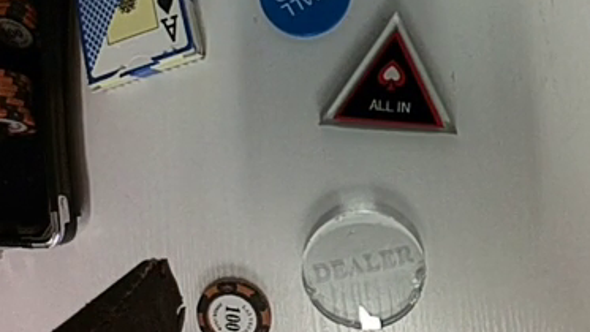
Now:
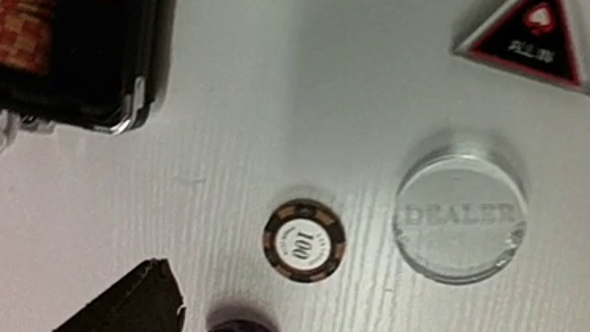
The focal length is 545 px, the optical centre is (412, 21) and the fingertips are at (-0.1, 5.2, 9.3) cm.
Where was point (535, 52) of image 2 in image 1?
[394, 107]
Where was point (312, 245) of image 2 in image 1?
[240, 317]
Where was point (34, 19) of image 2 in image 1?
out of view
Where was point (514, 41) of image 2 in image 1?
[373, 101]
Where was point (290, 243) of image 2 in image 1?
[221, 319]
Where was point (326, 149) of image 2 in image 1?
[233, 229]
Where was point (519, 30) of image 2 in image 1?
[376, 90]
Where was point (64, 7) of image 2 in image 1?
out of view
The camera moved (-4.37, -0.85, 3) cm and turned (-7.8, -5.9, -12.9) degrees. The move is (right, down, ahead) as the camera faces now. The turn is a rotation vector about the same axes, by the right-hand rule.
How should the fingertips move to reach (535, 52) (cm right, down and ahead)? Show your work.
Same point in image 1: (394, 107)
Lens distortion: small
With the camera's turn undone = (394, 107) rotated by (7.8, 5.9, 12.9) degrees = (439, 33)
Disparity in x = 439 - 535 = -96 px
Pixels from centre = 439 - 412 = 27 px
Depth = (focal length * move right - pixels from centre * move ahead) / disparity = (545 * (-4.37) - 27 * 3) / (-96) = (-2381.65 - 81) / (-96) = -2462.65 / (-96) = 25.7 cm
Right of the camera = (x - centre x) * depth / focal length = (535 - 412) * 25.7 / 545 = 5.8 cm
Down from the camera = (y - centre y) * depth / focal length = (52 - 21) * 25.7 / 545 = 1.5 cm
From the fingertips = (right, down, depth) - fingertips = (5.8, 1.5, 25.7) - (-0.1, 5.2, 9.3) = (5.9, -3.7, 16.4) cm
Between the fingers? no
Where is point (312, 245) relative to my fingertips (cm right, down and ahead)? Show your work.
Same point in image 1: (240, 317)
Lens distortion: too large to triangulate
Estimated depth ≈ 24.0 cm
Right of the camera ≈ -4.7 cm
Down from the camera ≈ 10.6 cm
From the fingertips = (right, down, depth) - fingertips = (-4.7, 10.6, 24.0) - (-0.1, 5.2, 9.3) = (-4.6, 5.4, 14.7) cm
Between the fingers? no
